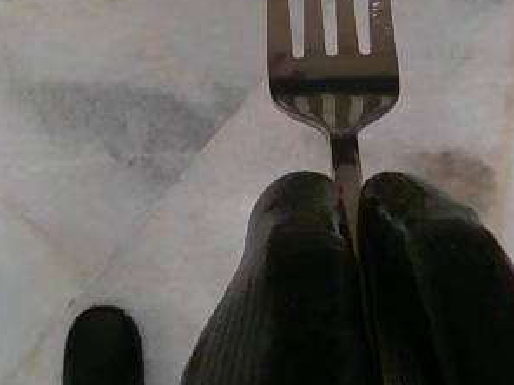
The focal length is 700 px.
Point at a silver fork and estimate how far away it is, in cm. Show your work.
Position in the image: (341, 92)
Opposite edges: (270, 77), (396, 61)
Apparent span = √((396 − 270)² + (77 − 61)²) = 127 px
True span ≈ 2.2 cm
Distance = focal length × true span / apparent span = 700 × 2.2 / 127 = 12.1 cm
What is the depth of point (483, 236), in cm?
7.2
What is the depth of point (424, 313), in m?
0.065
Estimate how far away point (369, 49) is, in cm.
12.8
